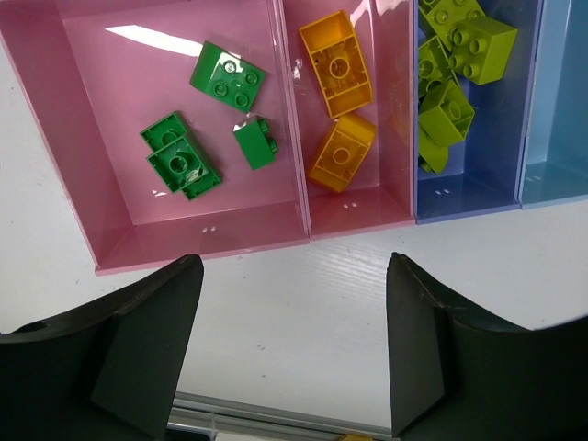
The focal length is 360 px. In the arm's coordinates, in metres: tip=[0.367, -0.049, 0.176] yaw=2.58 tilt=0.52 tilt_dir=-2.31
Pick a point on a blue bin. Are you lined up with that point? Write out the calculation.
Blue bin: pixel (514, 138)
Spot straight below the gripper: (269, 173)
Offset right in the picture ~ 0.163 m
Offset up in the picture ~ 0.036 m
Picture right, in the arm's axes = (cos(yaw), sin(yaw)) = (cos(2.58), sin(2.58)) = (-0.846, 0.533)
Picture up, in the arm's axes = (-sin(yaw), cos(yaw)) = (-0.533, -0.846)
Move = offset right * picture right + offset up * picture up = 0.163 * (-0.846, 0.533) + 0.036 * (-0.533, -0.846) = (-0.157, 0.056) m
Target = tip + move = (0.367, -0.049) + (-0.157, 0.056) = (0.210, 0.007) m
Length of the move = sqrt((-0.157)**2 + 0.056**2) = 0.167 m
Lined up (within 0.02 m)? 0.167 >= 0.02, so no
